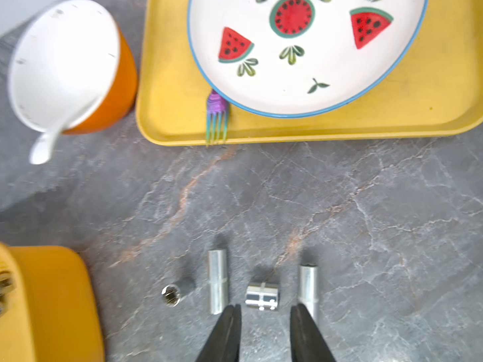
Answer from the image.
> How far away along the pointing direction is the fork at (217, 122) from the gripper fingertips? Answer in a sentence.
The approach-axis offset between the TCP and the fork at (217, 122) is 0.156 m.
> camera to the short socket at (261, 296) distance pls
Answer in a sentence.
The short socket at (261, 296) lies at roughly 0.176 m from the camera.
> teleop check: sideways distance from claw to the short socket at (261, 296)? Answer in a sentence.
To line the gripper up with the short socket at (261, 296), it needs to move 0.003 m to the left.
> Calculate the end-effector-frame translation, excluding approach, that aligns the gripper with the fork at (217, 122). Answer in a sentence.
You point straight at the fork at (217, 122) after moving 0.048 m to the left and 0.045 m up.
